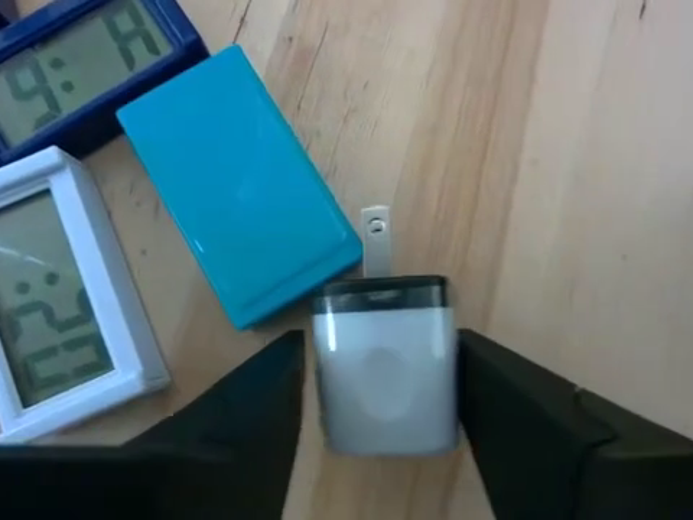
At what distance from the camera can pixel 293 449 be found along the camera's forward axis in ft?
0.292

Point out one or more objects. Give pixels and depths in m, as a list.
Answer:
- white plug block (381, 360): 0.091 m
- white clock (55, 295): 0.106 m
- blue clock (62, 65): 0.115 m

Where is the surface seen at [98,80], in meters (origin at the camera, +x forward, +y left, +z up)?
(0.115, 0.062, 0.045)

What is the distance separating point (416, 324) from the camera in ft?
0.297

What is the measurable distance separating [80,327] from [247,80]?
70 millimetres

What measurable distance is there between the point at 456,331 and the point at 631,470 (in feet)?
0.180

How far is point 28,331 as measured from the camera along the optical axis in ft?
0.344

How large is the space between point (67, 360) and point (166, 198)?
0.141 feet

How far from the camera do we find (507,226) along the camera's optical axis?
12.4cm

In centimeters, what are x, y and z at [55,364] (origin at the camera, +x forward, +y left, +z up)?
(10.4, 6.6, -2.4)

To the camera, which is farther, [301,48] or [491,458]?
[301,48]

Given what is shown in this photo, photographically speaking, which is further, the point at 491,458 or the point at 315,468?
the point at 315,468

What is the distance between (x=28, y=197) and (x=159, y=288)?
37 millimetres

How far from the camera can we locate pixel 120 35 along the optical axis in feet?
0.383

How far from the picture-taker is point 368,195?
124 millimetres

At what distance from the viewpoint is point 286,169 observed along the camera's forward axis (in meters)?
0.109

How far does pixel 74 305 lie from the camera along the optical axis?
106 millimetres
